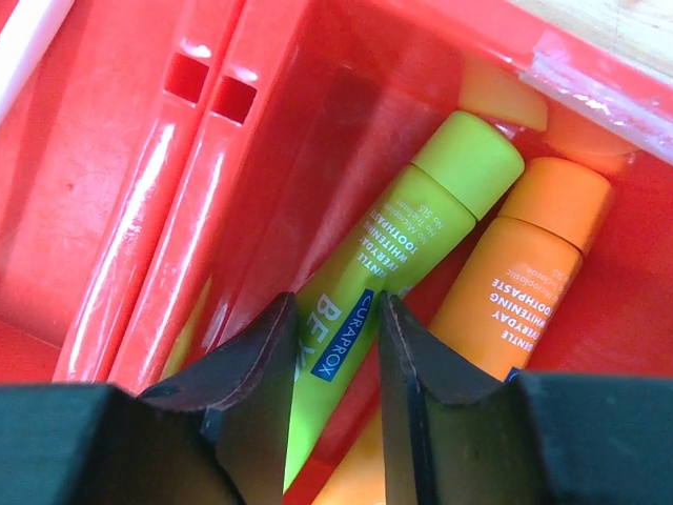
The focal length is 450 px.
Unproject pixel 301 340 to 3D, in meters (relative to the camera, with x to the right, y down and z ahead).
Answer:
(-0.010, 0.026, 0.132)

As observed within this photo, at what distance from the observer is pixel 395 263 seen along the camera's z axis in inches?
5.06

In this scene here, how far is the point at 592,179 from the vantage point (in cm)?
13.0

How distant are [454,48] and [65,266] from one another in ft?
0.525

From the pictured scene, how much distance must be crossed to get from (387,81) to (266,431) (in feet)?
0.368

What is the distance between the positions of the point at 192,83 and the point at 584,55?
7.3 cm

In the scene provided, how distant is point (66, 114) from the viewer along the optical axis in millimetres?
160

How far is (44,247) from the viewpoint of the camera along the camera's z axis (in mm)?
172

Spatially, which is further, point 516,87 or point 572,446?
point 516,87

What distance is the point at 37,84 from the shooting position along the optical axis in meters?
0.159

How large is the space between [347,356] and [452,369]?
0.167 ft

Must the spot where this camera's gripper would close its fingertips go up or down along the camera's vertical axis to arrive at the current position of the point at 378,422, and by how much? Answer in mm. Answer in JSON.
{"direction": "down", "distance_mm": 35}

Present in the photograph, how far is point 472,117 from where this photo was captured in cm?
12.9

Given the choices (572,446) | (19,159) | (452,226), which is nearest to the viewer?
(572,446)

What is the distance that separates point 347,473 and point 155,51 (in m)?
0.153

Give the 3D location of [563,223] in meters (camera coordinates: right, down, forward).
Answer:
(0.065, -0.008, 0.129)

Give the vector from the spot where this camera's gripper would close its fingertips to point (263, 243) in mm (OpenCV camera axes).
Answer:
(-21, -20, 18)

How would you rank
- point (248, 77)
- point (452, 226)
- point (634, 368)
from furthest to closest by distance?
point (452, 226)
point (634, 368)
point (248, 77)

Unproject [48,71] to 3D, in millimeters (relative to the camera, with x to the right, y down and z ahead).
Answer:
(-102, -64, 157)

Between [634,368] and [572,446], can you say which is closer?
[572,446]

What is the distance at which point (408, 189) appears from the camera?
129 mm

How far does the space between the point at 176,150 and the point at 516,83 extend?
0.070 m

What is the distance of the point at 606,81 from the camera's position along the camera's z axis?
0.082m

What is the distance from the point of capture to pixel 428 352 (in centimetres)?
9.3

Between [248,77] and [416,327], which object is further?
[416,327]

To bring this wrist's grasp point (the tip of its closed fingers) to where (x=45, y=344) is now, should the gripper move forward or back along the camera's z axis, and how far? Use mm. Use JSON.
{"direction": "forward", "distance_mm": 30}

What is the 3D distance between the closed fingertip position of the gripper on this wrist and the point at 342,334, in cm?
2.2
